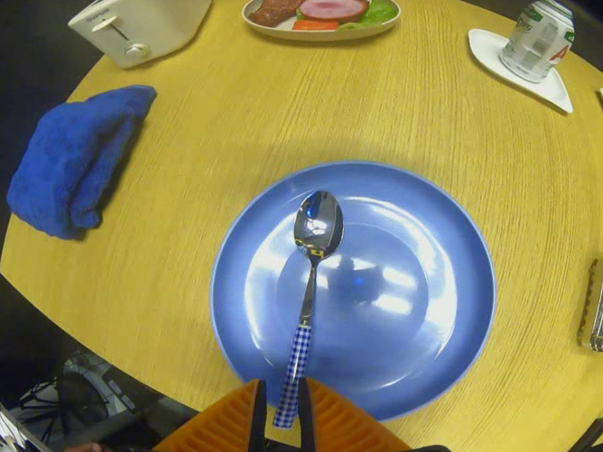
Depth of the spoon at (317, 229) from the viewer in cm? Depth: 20.6 cm.
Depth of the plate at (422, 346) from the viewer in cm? Depth: 18.7 cm.
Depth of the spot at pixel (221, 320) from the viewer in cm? Depth: 19.1 cm.
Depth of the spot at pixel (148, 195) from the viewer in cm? Depth: 26.4 cm.
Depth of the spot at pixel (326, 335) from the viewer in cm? Depth: 20.2 cm.
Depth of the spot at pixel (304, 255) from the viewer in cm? Depth: 21.4 cm.
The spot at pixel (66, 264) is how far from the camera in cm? Its depth is about 26.7 cm.
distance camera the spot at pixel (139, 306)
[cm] Approximately 23.9 cm.
